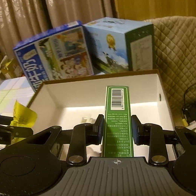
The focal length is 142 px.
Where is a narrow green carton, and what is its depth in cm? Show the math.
Position in the image: (118, 116)
Edge pixels: (104, 121), (130, 121)
Apparent size = 130 - 104 = 26 px
Physical size ~ 2.3 cm
Depth = focal length * physical size / apparent size = 142 * 2.3 / 26 = 12.6 cm
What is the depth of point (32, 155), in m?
0.053
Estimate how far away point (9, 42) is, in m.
1.436
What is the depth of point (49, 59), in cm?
49.3
